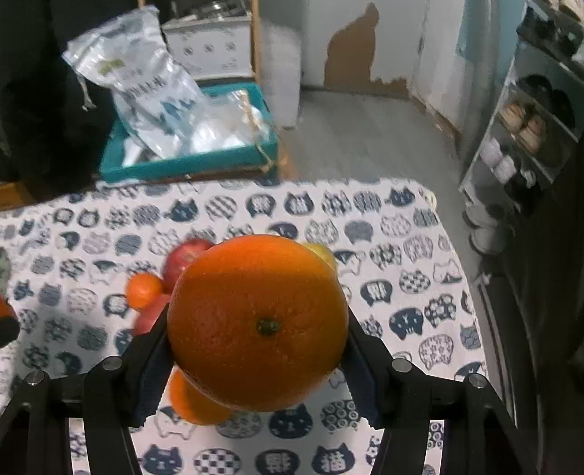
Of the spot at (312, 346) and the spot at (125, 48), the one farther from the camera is the spot at (125, 48).
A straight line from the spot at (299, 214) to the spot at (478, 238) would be 80 cm long.
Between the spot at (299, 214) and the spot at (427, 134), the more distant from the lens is the spot at (427, 134).
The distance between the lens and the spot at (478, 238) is 83 cm.
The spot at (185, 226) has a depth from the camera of 35 cm.
